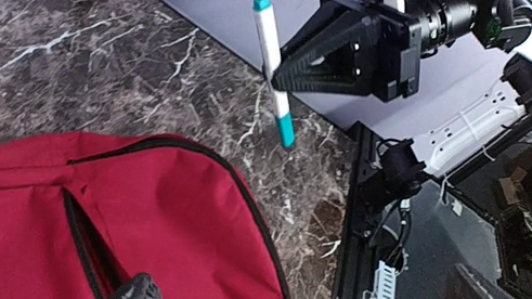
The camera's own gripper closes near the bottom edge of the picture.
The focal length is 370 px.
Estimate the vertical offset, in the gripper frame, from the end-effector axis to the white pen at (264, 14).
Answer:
It's 1.5 in up in the gripper's frame.
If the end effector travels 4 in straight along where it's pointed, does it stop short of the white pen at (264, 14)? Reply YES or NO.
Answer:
YES
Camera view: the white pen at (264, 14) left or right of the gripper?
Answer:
It's left for the white pen at (264, 14).
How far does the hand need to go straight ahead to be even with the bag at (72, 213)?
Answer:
6.4 in along the approach axis.
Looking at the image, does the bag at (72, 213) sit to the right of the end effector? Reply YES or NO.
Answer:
NO
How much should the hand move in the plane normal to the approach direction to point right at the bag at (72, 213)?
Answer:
Move 8.6 in left and 5.3 in down.
